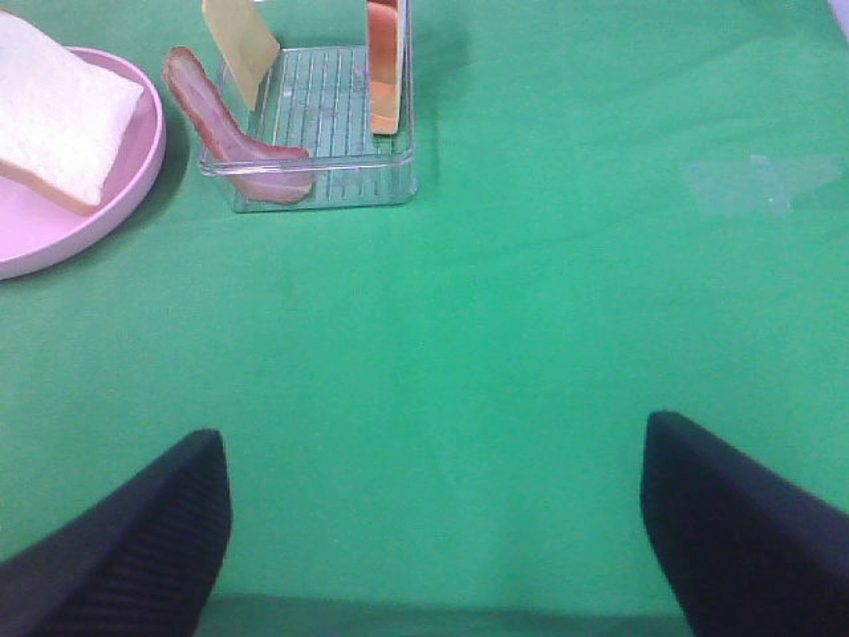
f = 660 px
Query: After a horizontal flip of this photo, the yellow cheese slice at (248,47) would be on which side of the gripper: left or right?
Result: Right
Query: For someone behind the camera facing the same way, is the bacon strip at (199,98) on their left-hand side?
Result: Yes
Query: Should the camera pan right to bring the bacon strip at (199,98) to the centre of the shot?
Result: No
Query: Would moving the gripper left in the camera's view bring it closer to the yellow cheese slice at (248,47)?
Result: Yes
